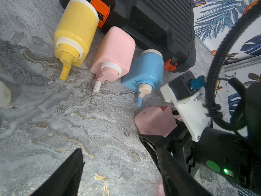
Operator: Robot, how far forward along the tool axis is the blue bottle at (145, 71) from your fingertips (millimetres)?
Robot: About 138 mm.
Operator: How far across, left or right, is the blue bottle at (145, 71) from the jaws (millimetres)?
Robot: Right by 45 mm.
